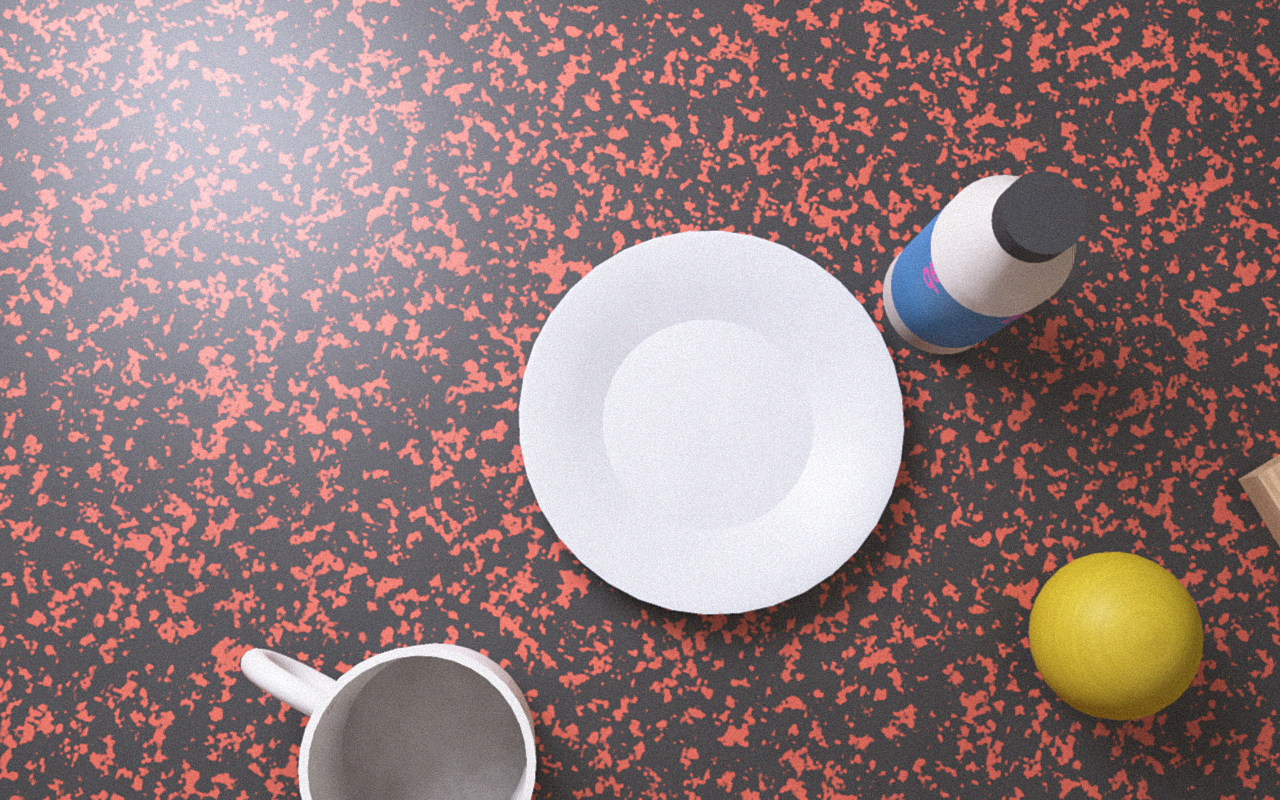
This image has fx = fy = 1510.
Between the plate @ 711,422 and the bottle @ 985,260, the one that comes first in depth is the bottle.
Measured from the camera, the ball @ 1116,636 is 0.57 m away.
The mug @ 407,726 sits 0.61 m from the camera.
